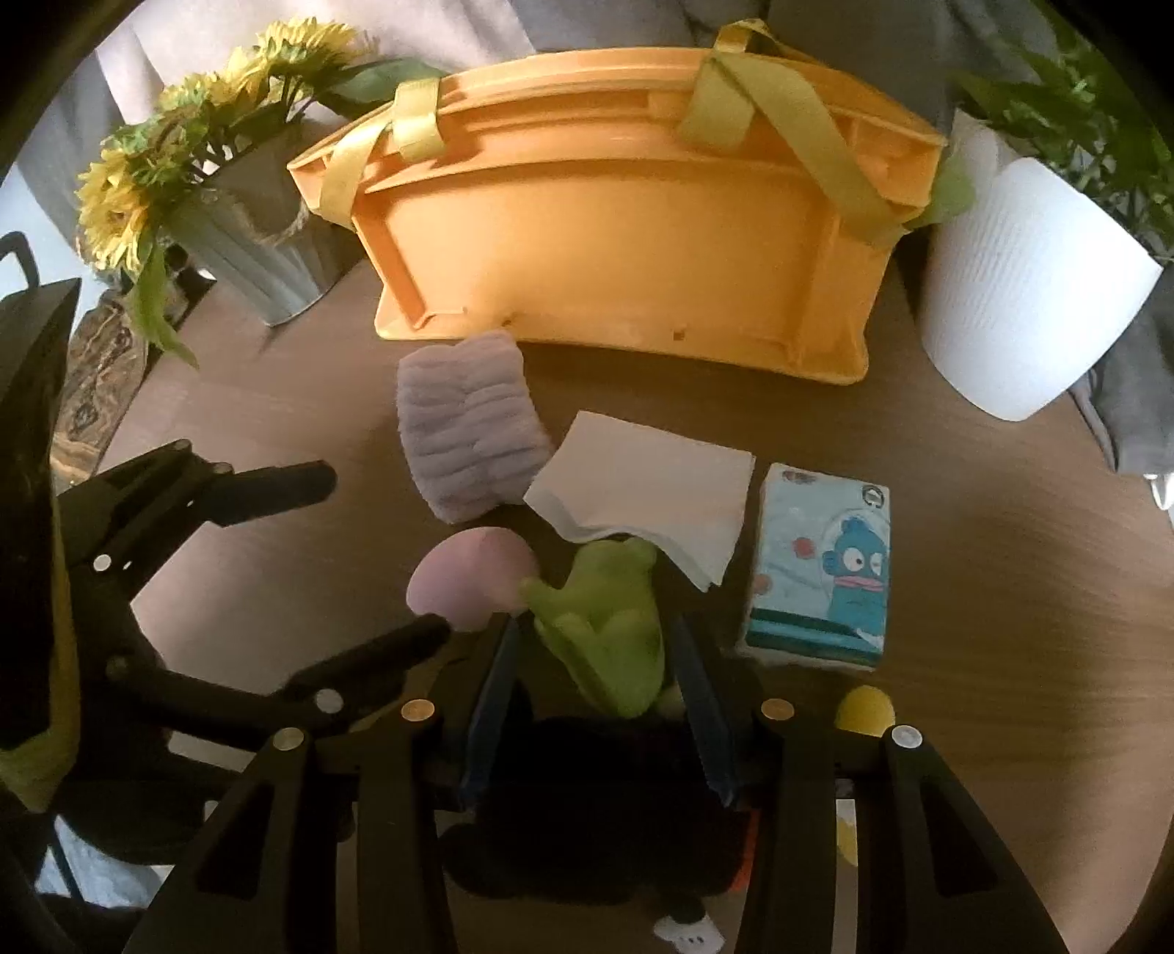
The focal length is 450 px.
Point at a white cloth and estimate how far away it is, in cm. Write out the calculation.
Position in the image: (674, 492)
Endpoints: (553, 456), (741, 527)
Span in the image = √((741 − 553)² + (527 − 456)²) = 201 px
Actual span ≈ 7.9 cm
Distance from the camera = focal length × actual span ÷ span in the image = 450 × 7.9 ÷ 201 = 17.7 cm
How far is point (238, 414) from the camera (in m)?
0.265
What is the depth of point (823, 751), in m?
0.061
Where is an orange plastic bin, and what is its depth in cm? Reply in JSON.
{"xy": [569, 216], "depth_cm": 16.6}
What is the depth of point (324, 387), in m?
0.255
